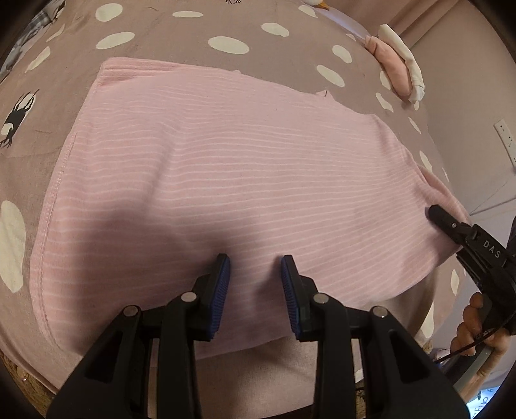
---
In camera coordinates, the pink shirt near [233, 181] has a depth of 128 millimetres.
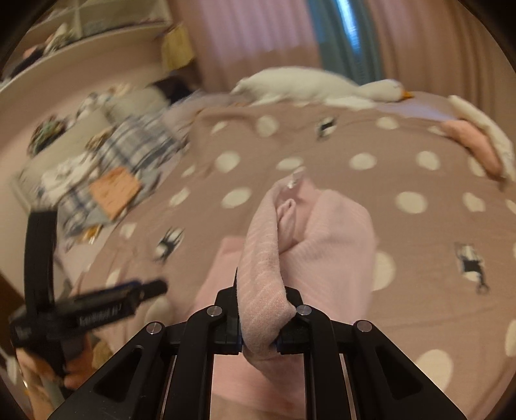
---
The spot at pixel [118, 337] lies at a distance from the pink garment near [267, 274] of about 348 millimetres.
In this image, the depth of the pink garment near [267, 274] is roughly 85 millimetres.
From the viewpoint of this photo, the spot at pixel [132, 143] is 748 millimetres away.
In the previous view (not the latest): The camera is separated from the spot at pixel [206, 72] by 166 millimetres.
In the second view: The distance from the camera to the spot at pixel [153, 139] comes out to 856 millimetres.
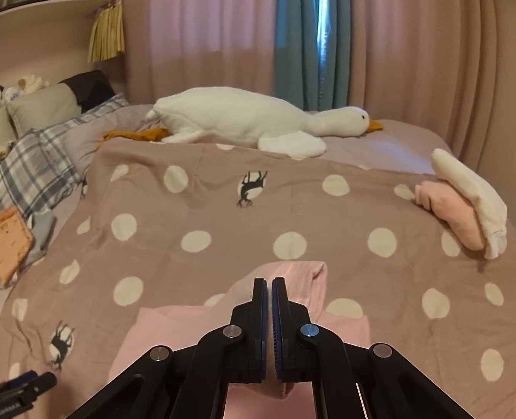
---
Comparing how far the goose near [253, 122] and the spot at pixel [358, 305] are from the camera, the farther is the goose near [253, 122].
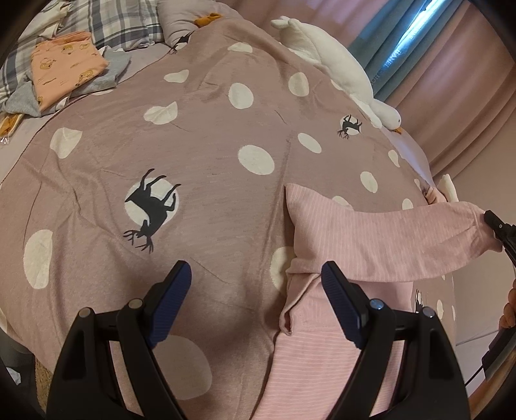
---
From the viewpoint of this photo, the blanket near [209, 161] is 284 millimetres away.
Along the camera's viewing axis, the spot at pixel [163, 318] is 71 millimetres out.
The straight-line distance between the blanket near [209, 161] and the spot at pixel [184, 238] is 130 millimetres.
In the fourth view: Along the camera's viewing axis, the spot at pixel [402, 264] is 198 millimetres out.
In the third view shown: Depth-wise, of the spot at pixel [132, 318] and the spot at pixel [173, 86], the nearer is the spot at pixel [132, 318].
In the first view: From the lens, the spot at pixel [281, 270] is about 113 millimetres away.
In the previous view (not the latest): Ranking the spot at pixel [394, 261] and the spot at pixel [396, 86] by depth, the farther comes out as the spot at pixel [396, 86].
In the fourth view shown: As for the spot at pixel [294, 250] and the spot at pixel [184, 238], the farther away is the spot at pixel [294, 250].
